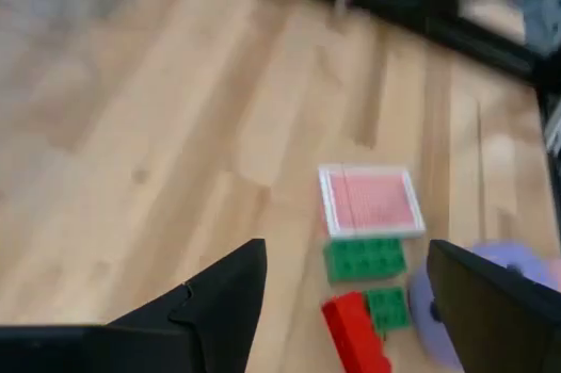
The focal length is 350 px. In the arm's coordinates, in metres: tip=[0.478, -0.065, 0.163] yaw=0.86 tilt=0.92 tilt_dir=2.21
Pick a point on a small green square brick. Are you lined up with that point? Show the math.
Small green square brick: at (386, 299)
Going straight down, the gripper lands at: (270, 338)
Offset right in the image ≈ 0.085 m
Offset up in the image ≈ 0.028 m
Image right, in the arm's axes = (cos(yaw), sin(yaw)) = (cos(0.86), sin(0.86)) = (0.652, 0.758)
Image up, in the arm's axes = (-sin(yaw), cos(yaw)) = (-0.758, 0.652)
Move = offset right × image right + offset up × image up = 0.085 × (0.652, 0.758) + 0.028 × (-0.758, 0.652) = (0.034, 0.083) m
New position = tip + move = (0.478, -0.065) + (0.034, 0.083) = (0.512, 0.018) m
Distance to move = √(0.034² + 0.083²) = 0.090 m
Lined up (within 0.02 m)? 0.090 ≥ 0.02, so no
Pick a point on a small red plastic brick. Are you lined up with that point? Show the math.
Small red plastic brick: at (346, 314)
Going straight down, the gripper lands at: (270, 338)
Offset right in the image ≈ 0.049 m
Offset up in the image ≈ 0.013 m
Image right, in the arm's axes = (cos(yaw), sin(yaw)) = (cos(0.86), sin(0.86)) = (0.652, 0.758)
Image up, in the arm's axes = (-sin(yaw), cos(yaw)) = (-0.758, 0.652)
Move = offset right × image right + offset up × image up = 0.049 × (0.652, 0.758) + 0.013 × (-0.758, 0.652) = (0.022, 0.046) m
New position = tip + move = (0.478, -0.065) + (0.022, 0.046) = (0.500, -0.019) m
Distance to move = √(0.022² + 0.046²) = 0.051 m
Lined up (within 0.02 m)? 0.051 ≥ 0.02, so no
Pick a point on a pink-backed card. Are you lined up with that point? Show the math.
Pink-backed card: at (372, 209)
Going straight down, the gripper lands at: (270, 338)
Offset right in the image ≈ 0.079 m
Offset up in the image ≈ 0.106 m
Image right, in the arm's axes = (cos(yaw), sin(yaw)) = (cos(0.86), sin(0.86)) = (0.652, 0.758)
Image up, in the arm's axes = (-sin(yaw), cos(yaw)) = (-0.758, 0.652)
Move = offset right × image right + offset up × image up = 0.079 × (0.652, 0.758) + 0.106 × (-0.758, 0.652) = (-0.029, 0.129) m
New position = tip + move = (0.478, -0.065) + (-0.029, 0.129) = (0.449, 0.064) m
Distance to move = √((-0.029)² + 0.129²) = 0.132 m
Lined up (within 0.02 m)? 0.132 ≥ 0.02, so no
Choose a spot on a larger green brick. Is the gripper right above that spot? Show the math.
Larger green brick: at (363, 260)
Going straight down, the gripper lands at: (270, 338)
Offset right in the image ≈ 0.067 m
Offset up in the image ≈ 0.057 m
Image right, in the arm's axes = (cos(yaw), sin(yaw)) = (cos(0.86), sin(0.86)) = (0.652, 0.758)
Image up, in the arm's axes = (-sin(yaw), cos(yaw)) = (-0.758, 0.652)
Move = offset right × image right + offset up × image up = 0.067 × (0.652, 0.758) + 0.057 × (-0.758, 0.652) = (0.000, 0.088) m
New position = tip + move = (0.478, -0.065) + (0.000, 0.088) = (0.478, 0.023) m
Distance to move = √(0.000² + 0.088²) = 0.088 m
Lined up (within 0.02 m)? 0.088 ≥ 0.02, so no
